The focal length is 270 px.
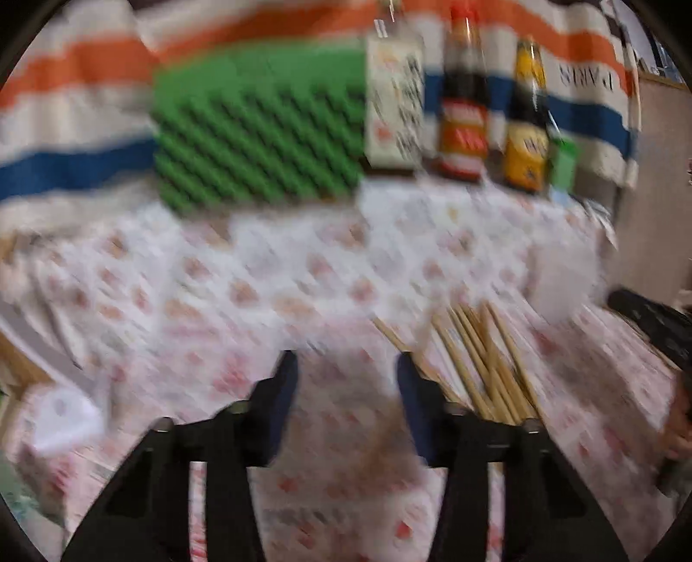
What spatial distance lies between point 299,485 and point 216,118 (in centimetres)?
27.0

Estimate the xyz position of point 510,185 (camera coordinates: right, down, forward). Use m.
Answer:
(0.230, -0.143, 0.296)

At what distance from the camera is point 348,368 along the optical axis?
240mm

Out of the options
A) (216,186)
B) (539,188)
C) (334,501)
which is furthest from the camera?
(539,188)

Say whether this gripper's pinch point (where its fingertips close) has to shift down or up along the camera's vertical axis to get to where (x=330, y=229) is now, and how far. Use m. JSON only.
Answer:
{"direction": "up", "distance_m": 0.091}

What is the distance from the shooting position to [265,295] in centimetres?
27.6

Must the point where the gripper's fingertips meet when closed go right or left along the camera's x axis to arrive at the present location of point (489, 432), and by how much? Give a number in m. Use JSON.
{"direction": "right", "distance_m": 0.046}

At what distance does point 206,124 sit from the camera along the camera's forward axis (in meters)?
0.152

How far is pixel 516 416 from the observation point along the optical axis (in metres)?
0.179

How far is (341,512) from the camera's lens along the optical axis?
12.8cm

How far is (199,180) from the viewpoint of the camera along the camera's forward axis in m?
0.177

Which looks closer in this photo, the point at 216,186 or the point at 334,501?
the point at 334,501

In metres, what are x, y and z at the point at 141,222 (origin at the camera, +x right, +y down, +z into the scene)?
(-0.201, -0.066, 0.201)

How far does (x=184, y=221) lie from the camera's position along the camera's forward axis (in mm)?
210

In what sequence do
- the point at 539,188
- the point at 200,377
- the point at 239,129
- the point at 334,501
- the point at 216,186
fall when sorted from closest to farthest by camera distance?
the point at 334,501 → the point at 239,129 → the point at 216,186 → the point at 200,377 → the point at 539,188

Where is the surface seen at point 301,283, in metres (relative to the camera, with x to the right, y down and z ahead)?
(-0.045, -0.006, 0.278)

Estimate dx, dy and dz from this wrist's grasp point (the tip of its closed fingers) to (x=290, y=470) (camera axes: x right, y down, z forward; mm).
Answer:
(-38, 94, 23)

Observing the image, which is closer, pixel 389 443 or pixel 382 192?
pixel 389 443

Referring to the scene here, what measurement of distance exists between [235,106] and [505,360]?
1.127 ft

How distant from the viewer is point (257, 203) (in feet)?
0.721

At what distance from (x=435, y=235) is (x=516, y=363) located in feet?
0.551

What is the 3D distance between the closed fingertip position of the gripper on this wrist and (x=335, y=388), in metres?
0.104

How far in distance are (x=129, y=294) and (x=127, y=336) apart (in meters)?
0.075

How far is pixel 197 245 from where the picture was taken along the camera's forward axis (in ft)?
0.749

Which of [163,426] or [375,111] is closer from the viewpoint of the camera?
[163,426]

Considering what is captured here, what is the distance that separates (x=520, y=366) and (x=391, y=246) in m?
0.193
